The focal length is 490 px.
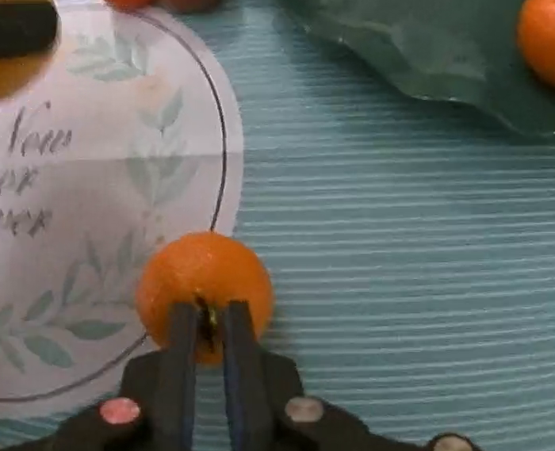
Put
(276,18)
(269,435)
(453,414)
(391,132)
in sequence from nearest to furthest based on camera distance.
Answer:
(269,435) → (453,414) → (391,132) → (276,18)

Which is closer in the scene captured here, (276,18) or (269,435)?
(269,435)

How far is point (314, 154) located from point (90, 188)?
0.287 feet

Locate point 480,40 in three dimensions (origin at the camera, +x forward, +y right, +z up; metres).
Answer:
(0.179, 0.086, 0.074)

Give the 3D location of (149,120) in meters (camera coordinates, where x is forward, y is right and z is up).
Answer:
(0.187, -0.051, 0.042)

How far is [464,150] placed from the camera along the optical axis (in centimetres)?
17.1

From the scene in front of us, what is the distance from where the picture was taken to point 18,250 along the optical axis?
173 millimetres

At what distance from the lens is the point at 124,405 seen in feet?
0.256

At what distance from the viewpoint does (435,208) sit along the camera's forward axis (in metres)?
0.165

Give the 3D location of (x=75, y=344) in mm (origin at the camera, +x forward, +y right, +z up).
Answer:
(160, -71, -44)

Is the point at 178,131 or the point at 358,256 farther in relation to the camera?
the point at 178,131

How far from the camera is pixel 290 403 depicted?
0.083 meters

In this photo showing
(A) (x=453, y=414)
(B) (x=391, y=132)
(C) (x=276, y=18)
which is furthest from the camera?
(C) (x=276, y=18)

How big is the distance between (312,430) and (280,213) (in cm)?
10.2

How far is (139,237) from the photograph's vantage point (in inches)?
6.74

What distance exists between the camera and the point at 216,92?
0.188 m

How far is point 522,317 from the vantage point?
15.0 centimetres

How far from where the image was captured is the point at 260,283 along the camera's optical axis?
0.136 m

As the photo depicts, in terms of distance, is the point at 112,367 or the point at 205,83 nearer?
the point at 112,367

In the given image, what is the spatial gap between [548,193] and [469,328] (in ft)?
0.197

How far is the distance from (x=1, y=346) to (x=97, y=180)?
7.7cm

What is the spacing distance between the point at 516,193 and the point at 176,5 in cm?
16.2

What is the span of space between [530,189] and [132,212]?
150 millimetres
